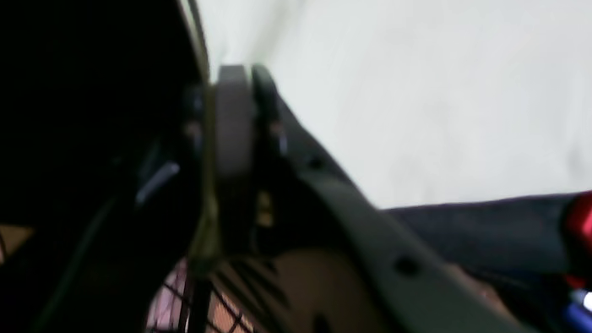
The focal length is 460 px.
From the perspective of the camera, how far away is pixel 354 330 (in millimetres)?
70

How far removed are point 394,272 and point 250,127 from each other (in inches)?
1.90

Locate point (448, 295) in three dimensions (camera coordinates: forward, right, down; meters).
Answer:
(0.066, 0.020, 0.017)

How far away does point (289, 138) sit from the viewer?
0.096 m

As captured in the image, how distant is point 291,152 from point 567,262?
0.605 ft

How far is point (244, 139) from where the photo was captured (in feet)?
0.337

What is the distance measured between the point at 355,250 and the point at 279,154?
2.9cm

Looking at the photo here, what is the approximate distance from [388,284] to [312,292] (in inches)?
0.83

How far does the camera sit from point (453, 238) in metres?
0.195

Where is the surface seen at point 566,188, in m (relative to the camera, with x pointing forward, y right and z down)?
(0.213, 0.111, 0.008)

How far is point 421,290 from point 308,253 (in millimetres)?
23

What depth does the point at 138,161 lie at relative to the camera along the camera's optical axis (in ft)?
0.273

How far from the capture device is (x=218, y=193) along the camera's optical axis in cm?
10.2

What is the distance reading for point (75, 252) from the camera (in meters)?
0.064

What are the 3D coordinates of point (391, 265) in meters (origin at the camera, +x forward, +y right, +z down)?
(0.069, 0.013, 0.014)

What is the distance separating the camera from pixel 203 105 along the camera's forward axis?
10.2 cm

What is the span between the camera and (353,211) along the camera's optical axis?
0.079m
